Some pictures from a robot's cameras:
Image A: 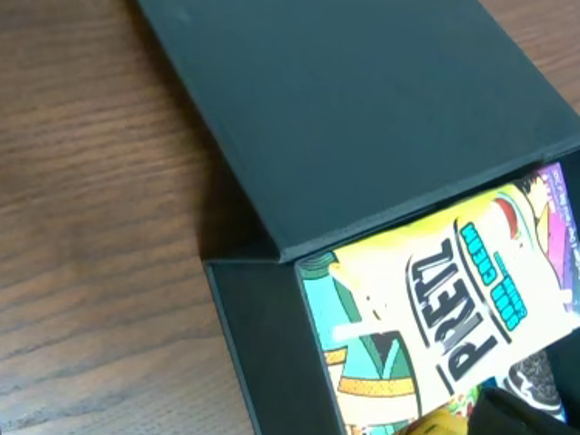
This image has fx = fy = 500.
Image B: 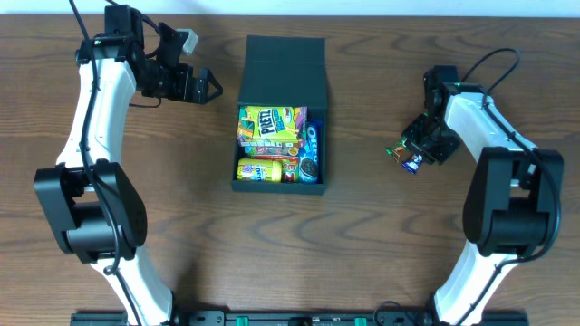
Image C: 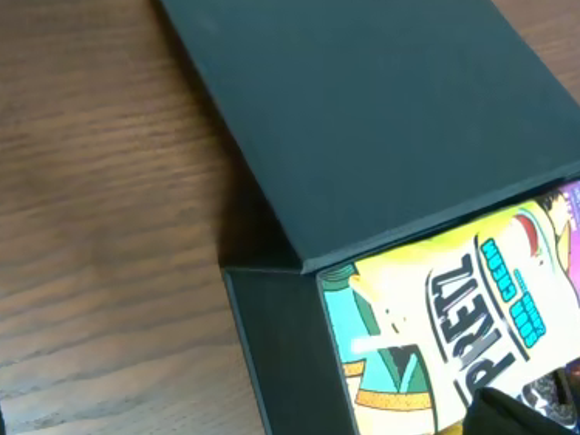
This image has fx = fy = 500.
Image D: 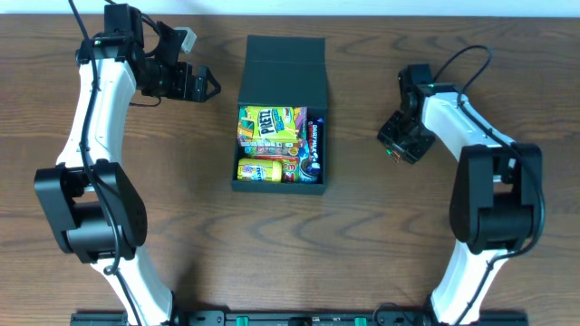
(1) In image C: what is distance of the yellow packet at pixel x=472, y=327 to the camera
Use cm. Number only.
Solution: 22
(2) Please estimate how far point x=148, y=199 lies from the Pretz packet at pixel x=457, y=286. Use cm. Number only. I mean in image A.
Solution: 14
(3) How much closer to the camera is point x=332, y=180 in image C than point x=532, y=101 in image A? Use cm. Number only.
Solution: 7
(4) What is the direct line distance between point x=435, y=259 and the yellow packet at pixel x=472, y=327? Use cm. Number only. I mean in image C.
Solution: 3
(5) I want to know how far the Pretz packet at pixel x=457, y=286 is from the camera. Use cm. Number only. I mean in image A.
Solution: 22
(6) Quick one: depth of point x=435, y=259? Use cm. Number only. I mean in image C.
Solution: 21
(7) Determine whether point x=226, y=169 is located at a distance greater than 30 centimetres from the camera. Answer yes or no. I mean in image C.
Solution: No.
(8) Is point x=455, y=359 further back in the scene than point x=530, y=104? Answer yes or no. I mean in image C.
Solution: No.
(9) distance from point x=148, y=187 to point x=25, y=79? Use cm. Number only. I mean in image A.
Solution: 7
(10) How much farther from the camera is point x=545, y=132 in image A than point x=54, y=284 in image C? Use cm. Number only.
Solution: 5
